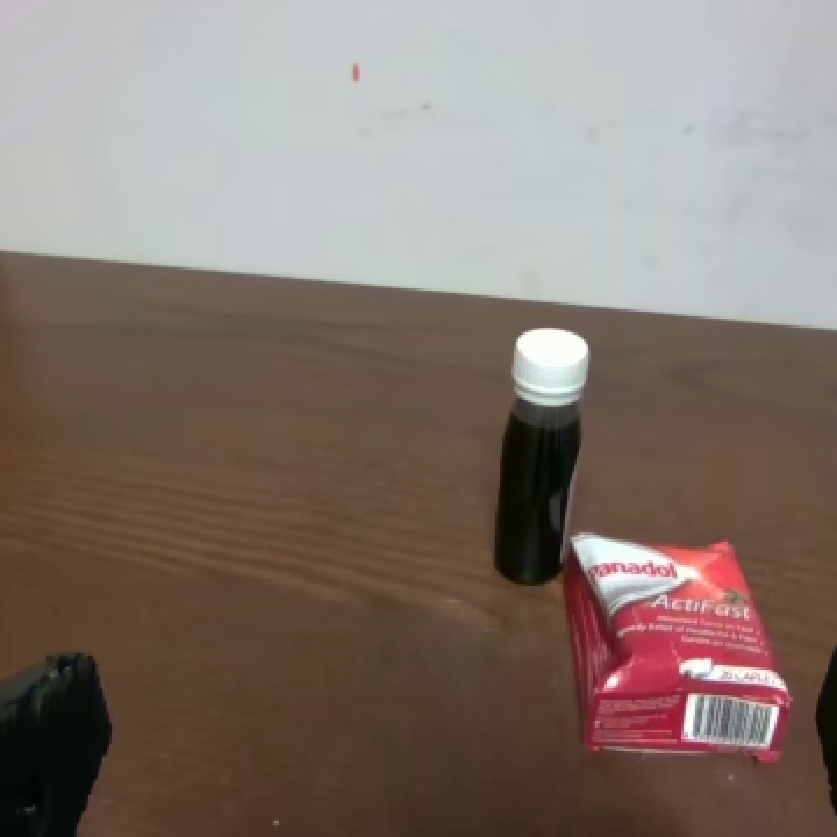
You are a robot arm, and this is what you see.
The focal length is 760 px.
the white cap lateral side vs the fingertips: right
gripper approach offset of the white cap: 20.7 cm
